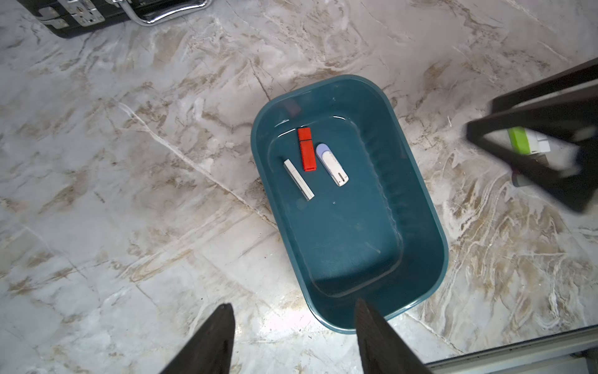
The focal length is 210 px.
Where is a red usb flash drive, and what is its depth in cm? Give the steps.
Position in the image: (308, 156)
Endpoints: (303, 127), (310, 170)
Span in pixels = sqrt((310 - 303)**2 + (170 - 127)**2) = 44 px
True span ~ 5.4 cm
Depth = focal length * true span / span in pixels = 210 * 5.4 / 44 = 25.8 cm
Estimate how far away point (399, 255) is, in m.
0.280
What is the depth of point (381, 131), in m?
0.255
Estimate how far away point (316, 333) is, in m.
0.264
